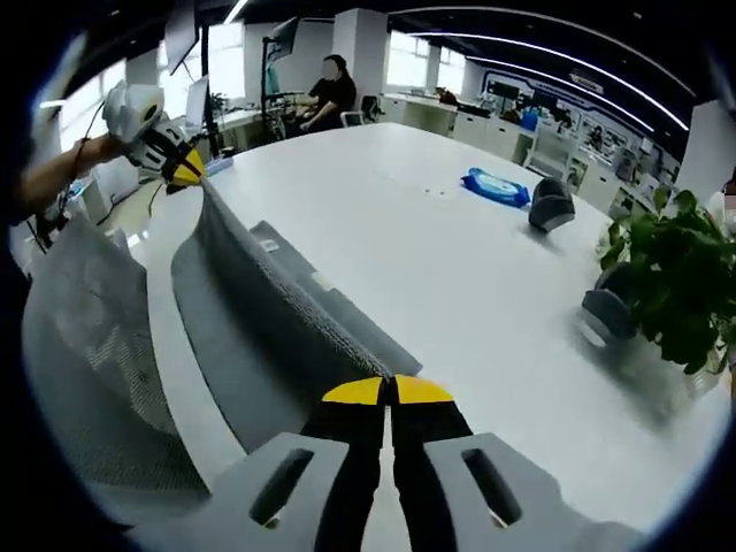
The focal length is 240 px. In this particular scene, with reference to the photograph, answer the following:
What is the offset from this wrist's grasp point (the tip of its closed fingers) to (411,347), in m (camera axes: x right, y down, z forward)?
(0.021, 0.030, 0.122)

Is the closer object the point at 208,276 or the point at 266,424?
the point at 266,424

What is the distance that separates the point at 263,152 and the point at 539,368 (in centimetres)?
95.5

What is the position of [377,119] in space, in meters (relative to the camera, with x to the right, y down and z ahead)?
(-0.049, -2.313, 3.260)

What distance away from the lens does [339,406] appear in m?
0.08

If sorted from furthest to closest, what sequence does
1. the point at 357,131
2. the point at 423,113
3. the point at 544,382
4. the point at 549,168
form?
the point at 423,113
the point at 549,168
the point at 357,131
the point at 544,382

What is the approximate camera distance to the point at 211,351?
0.21 meters

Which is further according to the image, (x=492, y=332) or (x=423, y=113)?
(x=423, y=113)

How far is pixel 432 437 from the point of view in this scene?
2.36 inches

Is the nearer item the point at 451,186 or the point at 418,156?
the point at 451,186

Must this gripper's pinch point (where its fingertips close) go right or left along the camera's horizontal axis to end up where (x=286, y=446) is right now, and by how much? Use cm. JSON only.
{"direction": "left", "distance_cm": 3.8}

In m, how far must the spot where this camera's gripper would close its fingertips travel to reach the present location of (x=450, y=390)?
0.12

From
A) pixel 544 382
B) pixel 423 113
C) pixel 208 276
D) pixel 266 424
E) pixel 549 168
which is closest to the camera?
pixel 266 424

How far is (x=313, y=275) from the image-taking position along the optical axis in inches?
12.43

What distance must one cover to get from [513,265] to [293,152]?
0.73 m

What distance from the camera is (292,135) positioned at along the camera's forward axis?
6.599 ft

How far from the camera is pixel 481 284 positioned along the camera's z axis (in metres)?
0.32

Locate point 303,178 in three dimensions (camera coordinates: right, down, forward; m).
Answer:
(-0.189, -0.218, 0.543)

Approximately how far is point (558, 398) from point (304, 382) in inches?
10.94

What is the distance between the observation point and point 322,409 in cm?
7.4

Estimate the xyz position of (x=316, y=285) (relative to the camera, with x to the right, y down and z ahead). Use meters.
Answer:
(-0.082, 0.022, 0.303)

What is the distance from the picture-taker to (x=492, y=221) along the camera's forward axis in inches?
17.95

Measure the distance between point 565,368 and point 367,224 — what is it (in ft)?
1.23

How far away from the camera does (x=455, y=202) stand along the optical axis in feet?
1.64

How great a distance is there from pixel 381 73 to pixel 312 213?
4.77 m

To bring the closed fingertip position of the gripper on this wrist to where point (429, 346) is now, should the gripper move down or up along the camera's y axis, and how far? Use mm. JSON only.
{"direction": "down", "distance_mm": 29}

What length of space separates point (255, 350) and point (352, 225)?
0.26m
